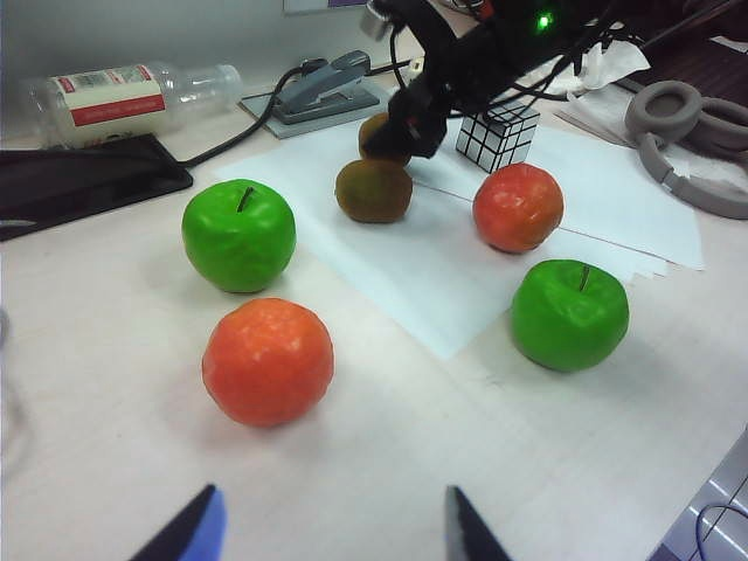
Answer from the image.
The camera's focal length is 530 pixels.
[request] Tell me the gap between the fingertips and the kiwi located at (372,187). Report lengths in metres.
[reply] Around 0.388 m
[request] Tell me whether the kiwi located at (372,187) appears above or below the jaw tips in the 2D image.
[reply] Above
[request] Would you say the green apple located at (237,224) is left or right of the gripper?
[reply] Left
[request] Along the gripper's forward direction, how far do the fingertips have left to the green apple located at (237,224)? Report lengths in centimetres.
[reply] Around 27.2 cm
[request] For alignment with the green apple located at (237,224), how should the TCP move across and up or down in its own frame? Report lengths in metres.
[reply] Left 0.094 m, down 0.063 m
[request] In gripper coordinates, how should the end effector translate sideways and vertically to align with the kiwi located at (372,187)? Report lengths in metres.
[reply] Left 0.005 m, down 0.073 m
